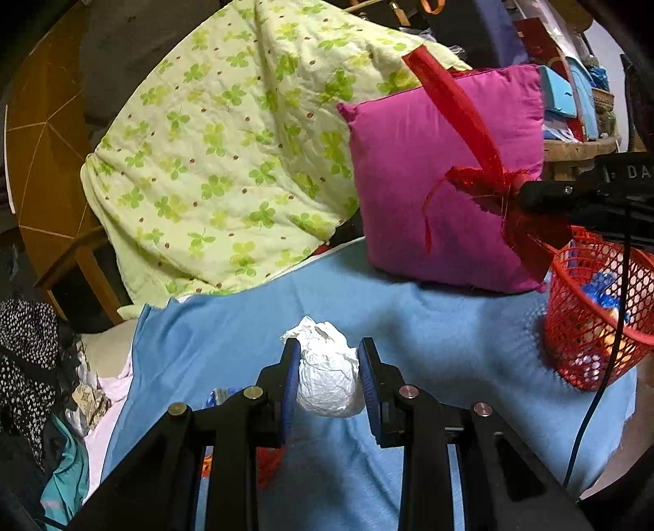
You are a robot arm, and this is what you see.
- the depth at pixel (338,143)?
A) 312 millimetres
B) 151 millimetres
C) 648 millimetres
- C
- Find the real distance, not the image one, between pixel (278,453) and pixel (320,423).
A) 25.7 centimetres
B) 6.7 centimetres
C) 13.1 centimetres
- B
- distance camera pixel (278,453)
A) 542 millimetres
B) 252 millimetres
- B
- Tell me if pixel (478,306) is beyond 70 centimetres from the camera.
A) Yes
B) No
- B
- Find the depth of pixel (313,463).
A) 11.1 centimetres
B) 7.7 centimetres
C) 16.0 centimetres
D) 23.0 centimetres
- D
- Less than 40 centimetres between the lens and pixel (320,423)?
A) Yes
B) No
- A
